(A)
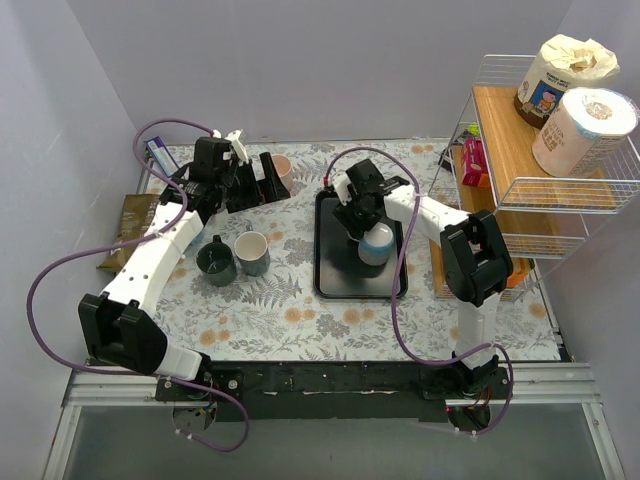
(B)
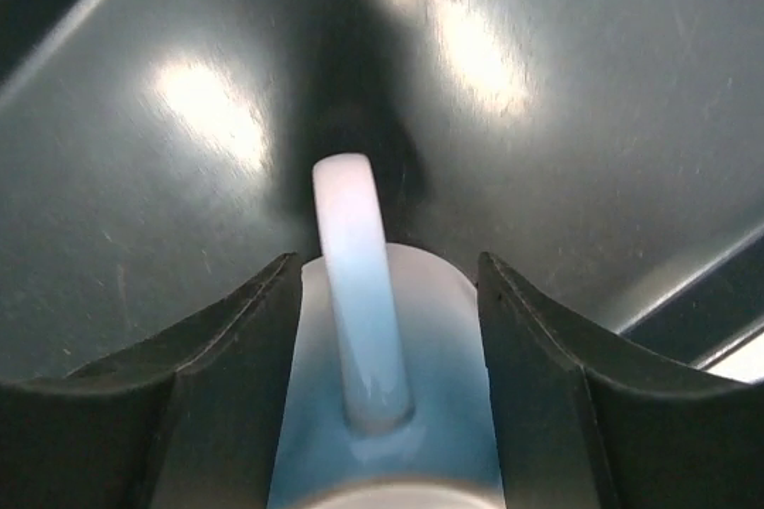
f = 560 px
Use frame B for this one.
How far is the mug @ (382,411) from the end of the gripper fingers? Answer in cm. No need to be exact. approximately 4 centimetres
